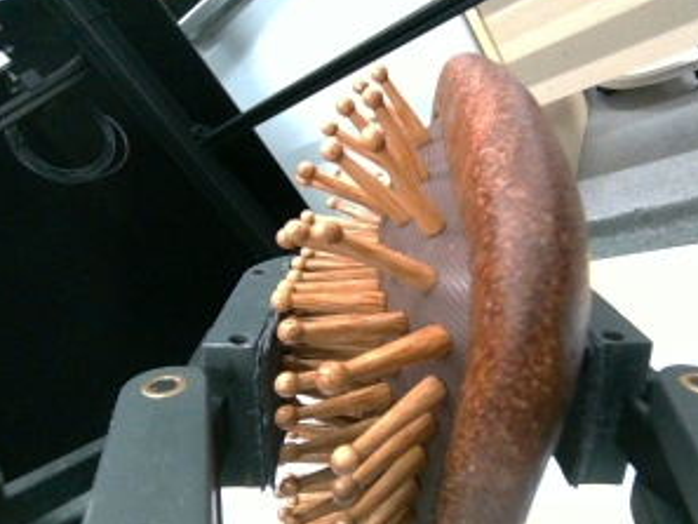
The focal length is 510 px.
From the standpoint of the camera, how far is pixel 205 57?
151.2cm

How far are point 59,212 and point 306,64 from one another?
73.4 centimetres

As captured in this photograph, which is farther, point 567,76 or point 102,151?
point 102,151

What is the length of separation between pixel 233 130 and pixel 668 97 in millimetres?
1311

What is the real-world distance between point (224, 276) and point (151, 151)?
403mm

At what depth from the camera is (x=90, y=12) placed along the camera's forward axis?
4.015ft

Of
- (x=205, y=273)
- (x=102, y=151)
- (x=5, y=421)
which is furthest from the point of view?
(x=205, y=273)

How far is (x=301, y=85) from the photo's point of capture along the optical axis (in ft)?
3.625

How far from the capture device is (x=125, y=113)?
1357mm

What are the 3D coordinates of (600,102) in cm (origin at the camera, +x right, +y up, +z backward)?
(87.9, 55.8, -175.7)

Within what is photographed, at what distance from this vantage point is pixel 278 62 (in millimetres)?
1421

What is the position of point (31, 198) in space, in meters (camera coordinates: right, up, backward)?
(-0.748, 0.150, -1.217)

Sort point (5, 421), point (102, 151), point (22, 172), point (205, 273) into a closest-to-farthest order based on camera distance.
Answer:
1. point (5, 421)
2. point (22, 172)
3. point (102, 151)
4. point (205, 273)

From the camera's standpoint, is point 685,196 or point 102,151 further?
point 102,151

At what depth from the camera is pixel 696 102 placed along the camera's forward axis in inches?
56.88

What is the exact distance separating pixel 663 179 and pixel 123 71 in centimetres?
139.0

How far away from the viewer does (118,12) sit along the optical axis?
1244 mm

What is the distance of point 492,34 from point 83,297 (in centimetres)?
117.2

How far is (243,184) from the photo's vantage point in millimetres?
1459

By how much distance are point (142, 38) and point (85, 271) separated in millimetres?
593

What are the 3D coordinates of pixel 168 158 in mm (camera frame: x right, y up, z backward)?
(-509, 292, -1452)

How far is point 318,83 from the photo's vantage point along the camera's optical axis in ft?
3.552

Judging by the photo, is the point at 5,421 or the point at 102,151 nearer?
the point at 5,421
